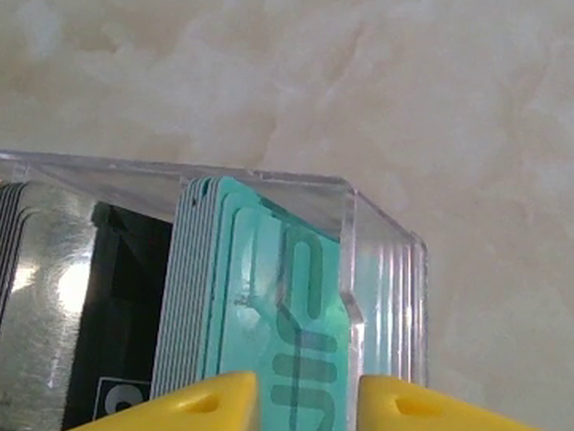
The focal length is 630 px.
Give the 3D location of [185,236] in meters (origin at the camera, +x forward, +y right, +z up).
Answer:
(0.118, -0.019, -0.004)

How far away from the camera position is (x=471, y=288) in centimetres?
16.2

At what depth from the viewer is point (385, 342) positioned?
0.145 m

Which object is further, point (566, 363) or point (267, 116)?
point (267, 116)

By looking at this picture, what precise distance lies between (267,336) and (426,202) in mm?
68

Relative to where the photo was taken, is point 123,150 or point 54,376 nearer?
point 54,376

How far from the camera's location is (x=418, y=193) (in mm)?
172

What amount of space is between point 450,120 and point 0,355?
129mm

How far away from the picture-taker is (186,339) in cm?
11.1

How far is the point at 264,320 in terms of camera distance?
0.125 meters

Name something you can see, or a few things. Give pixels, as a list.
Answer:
- clear box (385, 269)

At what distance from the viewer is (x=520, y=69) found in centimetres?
18.0

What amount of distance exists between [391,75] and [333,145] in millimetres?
29

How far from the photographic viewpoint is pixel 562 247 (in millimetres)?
162

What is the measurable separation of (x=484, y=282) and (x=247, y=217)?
7.2 cm

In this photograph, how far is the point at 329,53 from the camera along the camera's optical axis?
7.50 inches

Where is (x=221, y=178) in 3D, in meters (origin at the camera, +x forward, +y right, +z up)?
(0.121, -0.013, 0.007)

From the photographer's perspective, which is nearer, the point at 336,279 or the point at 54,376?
the point at 54,376
